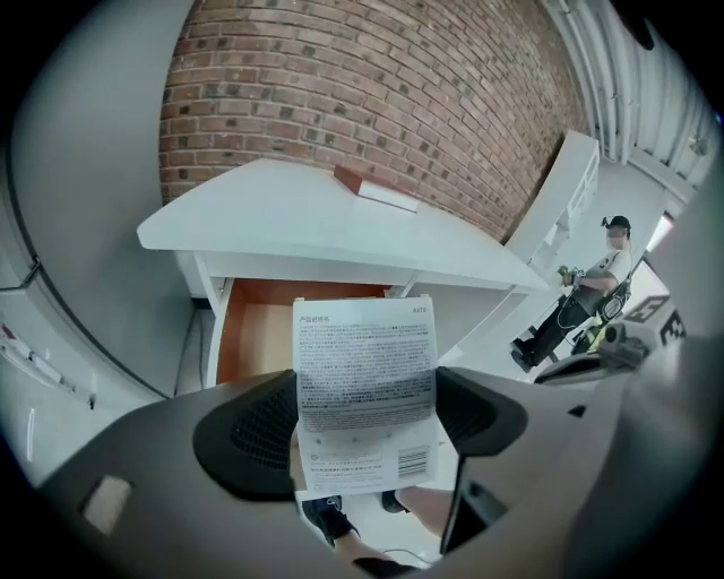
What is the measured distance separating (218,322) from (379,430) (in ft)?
0.817

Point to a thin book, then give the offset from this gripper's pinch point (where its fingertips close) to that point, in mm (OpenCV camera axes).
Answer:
[379, 189], offset (22, -266, 227)

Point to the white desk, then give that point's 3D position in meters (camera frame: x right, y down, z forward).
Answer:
(284,221), at (-0.081, -0.067, 0.155)

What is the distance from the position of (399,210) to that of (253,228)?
0.318 meters

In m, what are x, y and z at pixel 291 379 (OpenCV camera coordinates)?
(-0.037, 0.046, 0.076)

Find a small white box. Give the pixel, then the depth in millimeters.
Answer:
[364,390], 83 millimeters

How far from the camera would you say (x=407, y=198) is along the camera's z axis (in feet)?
1.223

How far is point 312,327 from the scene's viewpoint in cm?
9.0

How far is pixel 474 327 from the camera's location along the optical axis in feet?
2.182

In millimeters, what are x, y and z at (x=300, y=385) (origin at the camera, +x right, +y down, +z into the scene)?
(-35, 52, 81)

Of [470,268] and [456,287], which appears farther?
[456,287]

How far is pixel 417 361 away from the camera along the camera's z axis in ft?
0.290

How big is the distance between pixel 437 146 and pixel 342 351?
3.021ft

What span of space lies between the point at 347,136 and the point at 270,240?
2.134 ft

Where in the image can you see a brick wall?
[373, 103]

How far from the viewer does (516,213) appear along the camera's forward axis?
1.078m

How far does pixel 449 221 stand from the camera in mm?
599

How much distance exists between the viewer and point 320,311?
0.093 metres

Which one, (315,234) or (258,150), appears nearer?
(315,234)

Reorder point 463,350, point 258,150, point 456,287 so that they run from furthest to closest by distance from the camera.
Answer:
point 463,350, point 456,287, point 258,150

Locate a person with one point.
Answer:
(588,297)

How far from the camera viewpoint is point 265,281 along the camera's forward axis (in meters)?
0.269
